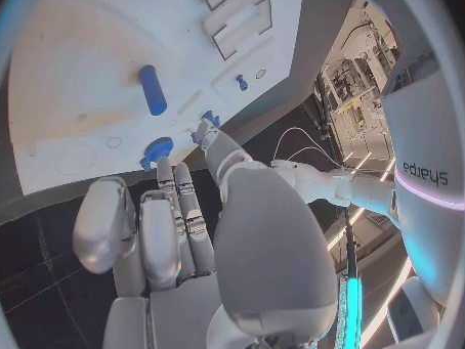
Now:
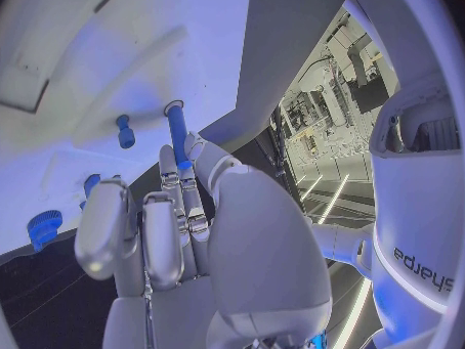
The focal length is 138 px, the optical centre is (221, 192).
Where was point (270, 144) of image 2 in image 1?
[316, 111]
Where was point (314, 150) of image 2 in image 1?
[362, 124]
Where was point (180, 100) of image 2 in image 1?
[262, 71]
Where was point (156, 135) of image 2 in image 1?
[245, 91]
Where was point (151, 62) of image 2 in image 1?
[256, 52]
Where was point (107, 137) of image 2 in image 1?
[225, 87]
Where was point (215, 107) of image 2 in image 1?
[277, 76]
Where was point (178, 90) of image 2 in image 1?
[262, 65]
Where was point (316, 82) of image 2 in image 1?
[360, 49]
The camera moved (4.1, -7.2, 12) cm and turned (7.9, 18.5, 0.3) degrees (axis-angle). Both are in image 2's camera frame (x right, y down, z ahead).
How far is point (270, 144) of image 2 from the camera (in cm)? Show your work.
Same point in image 1: (316, 111)
Lens distortion: too large to triangulate
Depth by eye: about 68.5 cm
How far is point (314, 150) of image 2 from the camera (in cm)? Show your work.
Same point in image 1: (362, 124)
Lens distortion: too large to triangulate
Depth by eye: about 293.9 cm
